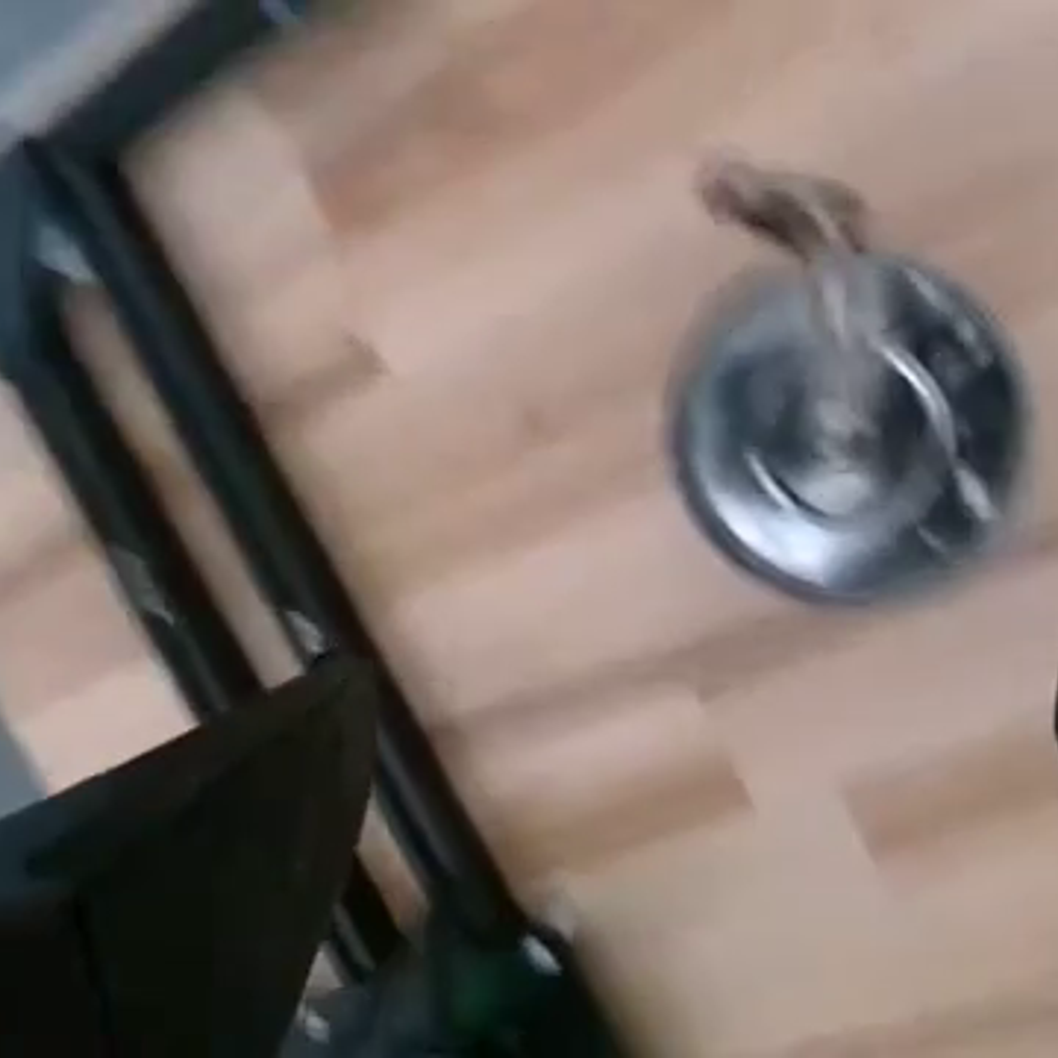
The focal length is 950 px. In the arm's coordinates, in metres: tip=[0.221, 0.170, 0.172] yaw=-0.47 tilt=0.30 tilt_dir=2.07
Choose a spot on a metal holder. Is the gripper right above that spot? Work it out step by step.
Metal holder: at (847, 442)
Where the gripper would land: (806, 543)
Offset right in the image ≈ 0.008 m
Offset up in the image ≈ 0.022 m
Image right, in the arm's axes = (cos(yaw), sin(yaw)) = (cos(-0.47), sin(-0.47)) = (0.892, -0.453)
Image up, in the arm's axes = (-sin(yaw), cos(yaw)) = (0.453, 0.892)
Move = offset right · image right + offset up · image up = 0.008 · (0.892, -0.453) + 0.022 · (0.453, 0.892) = (0.017, 0.016) m
Goal = tip + move = (0.221, 0.170) + (0.017, 0.016) = (0.238, 0.186) m
Length of the move = √(0.017² + 0.016²) = 0.023 m
Lined up (within 0.02 m)? 0.023 ≥ 0.02, so no
